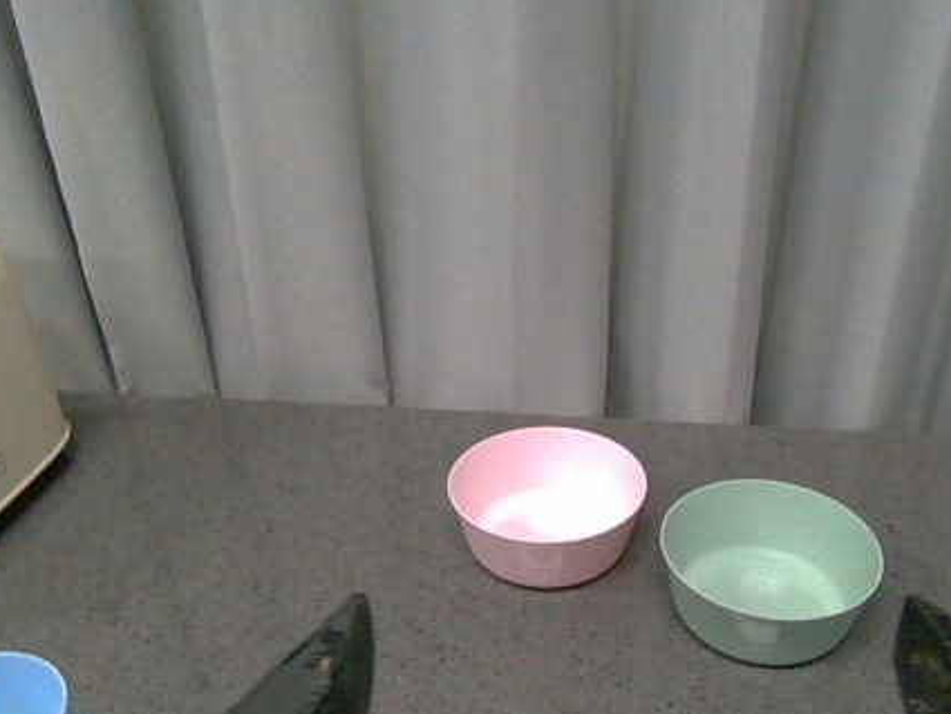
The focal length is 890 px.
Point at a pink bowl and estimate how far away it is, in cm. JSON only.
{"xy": [547, 498], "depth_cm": 58.7}
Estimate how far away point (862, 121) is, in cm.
59.3
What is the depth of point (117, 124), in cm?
58.4
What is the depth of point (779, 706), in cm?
44.3
